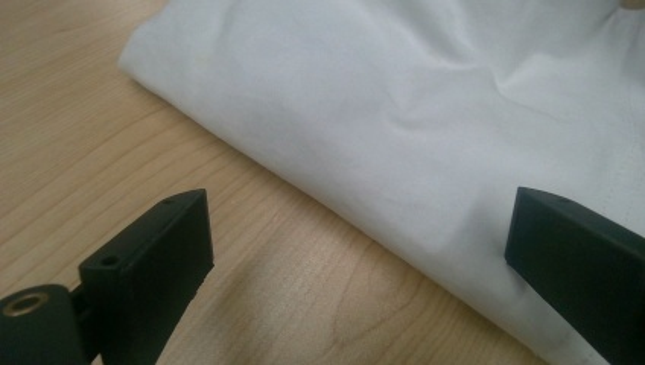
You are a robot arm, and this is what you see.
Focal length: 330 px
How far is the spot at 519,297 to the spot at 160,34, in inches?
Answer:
6.8 inches
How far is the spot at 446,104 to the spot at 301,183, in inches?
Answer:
2.5 inches
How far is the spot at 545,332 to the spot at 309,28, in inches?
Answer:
5.4 inches
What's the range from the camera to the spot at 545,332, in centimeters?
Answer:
8.5 centimeters
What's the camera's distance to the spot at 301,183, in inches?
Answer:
4.8 inches
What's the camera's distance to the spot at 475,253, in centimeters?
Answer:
9.5 centimeters
